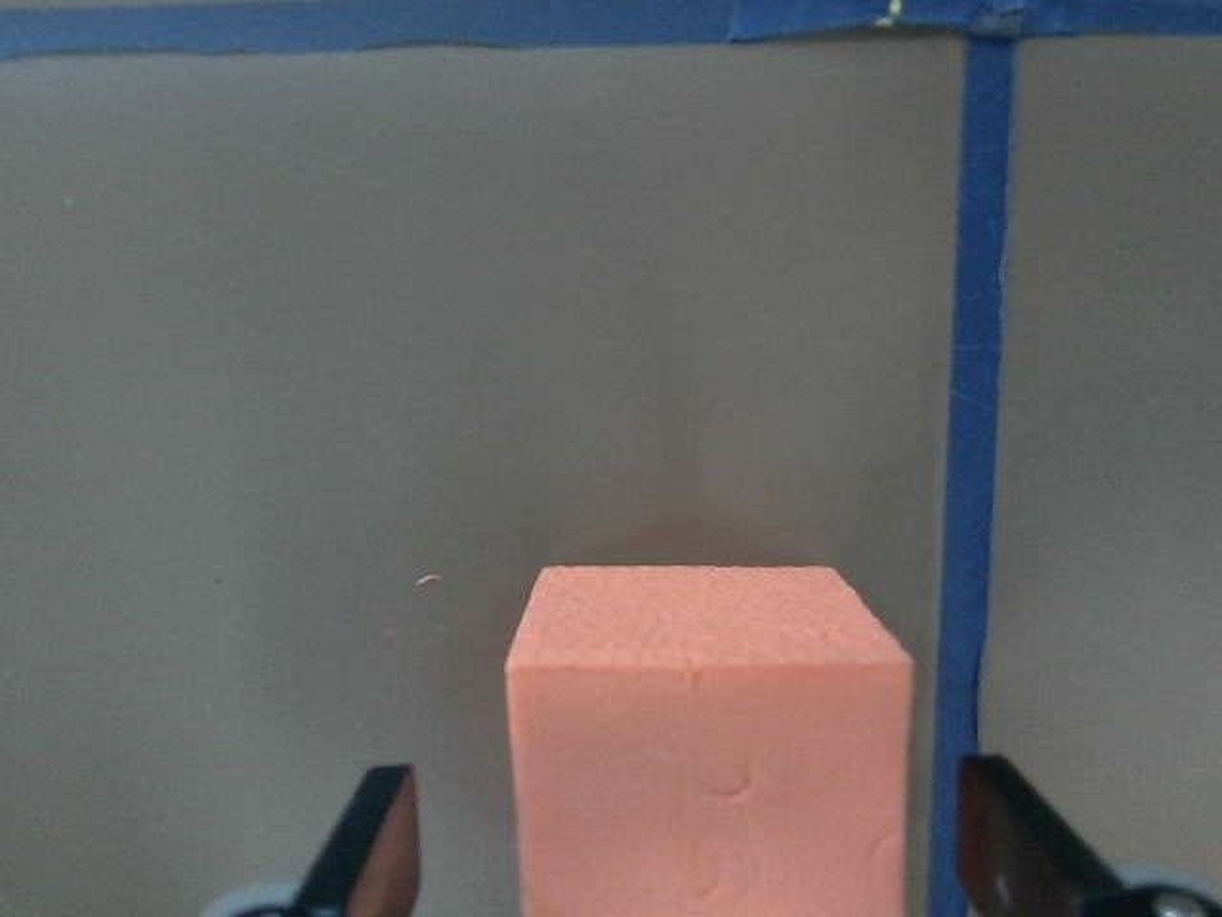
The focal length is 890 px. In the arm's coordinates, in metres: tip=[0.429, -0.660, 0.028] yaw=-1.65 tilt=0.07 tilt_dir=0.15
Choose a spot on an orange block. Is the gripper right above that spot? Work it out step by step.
Orange block: pixel (711, 717)
Where the gripper would land: (680, 780)
Offset right in the image ≈ 0.003 m
Offset up in the image ≈ 0.022 m
Image right, in the arm's axes = (cos(yaw), sin(yaw)) = (cos(-1.65), sin(-1.65)) = (-0.079, -0.997)
Image up, in the arm's axes = (-sin(yaw), cos(yaw)) = (0.997, -0.079)
Move = offset right × image right + offset up × image up = 0.003 × (-0.079, -0.997) + 0.022 × (0.997, -0.079) = (0.022, -0.005) m
Goal = tip + move = (0.429, -0.660) + (0.022, -0.005) = (0.451, -0.665) m
Distance to move = √(0.022² + (-0.005)²) = 0.023 m
Lined up (within 0.02 m)? 0.023 ≥ 0.02, so no
